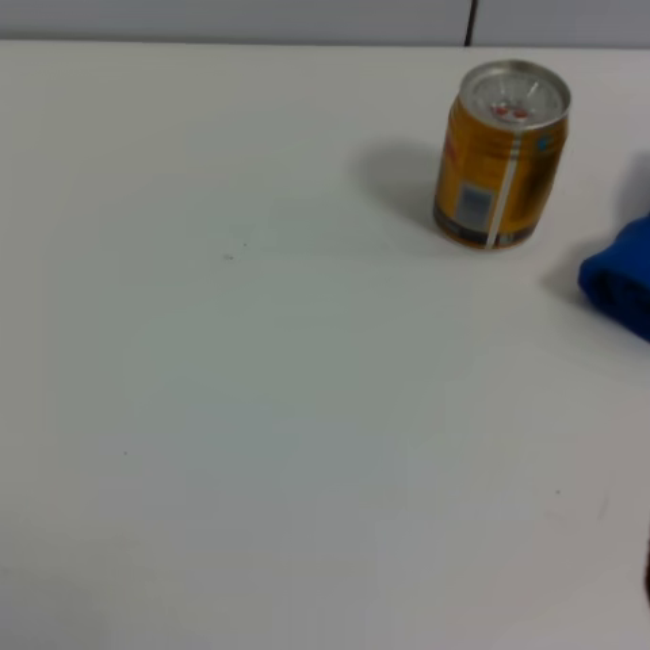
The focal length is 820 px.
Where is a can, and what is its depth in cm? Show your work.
Pixel: (501, 153)
Endpoints: (486, 248), (519, 60)
Apparent size = sqrt((519 - 486)**2 + (248 - 60)**2) = 191 px
Actual size ~ 10.9 cm
Distance = focal length * actual size / apparent size = 820 * 10.9 / 191 = 46.8 cm
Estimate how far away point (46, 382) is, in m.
0.436
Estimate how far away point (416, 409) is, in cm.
43.0
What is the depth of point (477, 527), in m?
0.388
